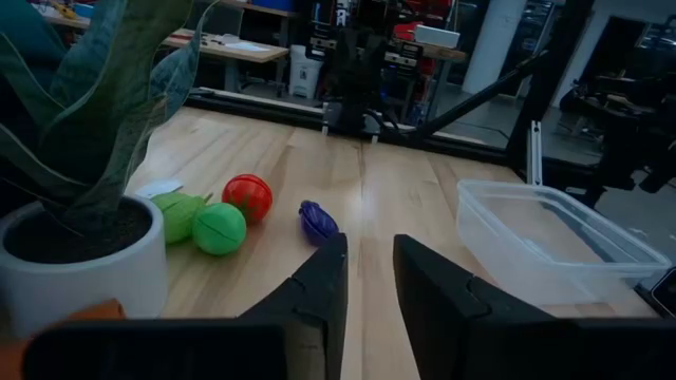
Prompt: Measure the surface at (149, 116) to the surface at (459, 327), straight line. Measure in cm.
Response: 17.5 centimetres

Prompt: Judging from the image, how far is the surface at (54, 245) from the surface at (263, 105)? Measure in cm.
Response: 61.6 centimetres

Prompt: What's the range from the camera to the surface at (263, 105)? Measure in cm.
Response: 78.0 centimetres

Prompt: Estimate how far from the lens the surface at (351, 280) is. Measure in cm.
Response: 33.5 centimetres

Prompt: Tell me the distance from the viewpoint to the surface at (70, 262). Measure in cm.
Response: 20.2 centimetres

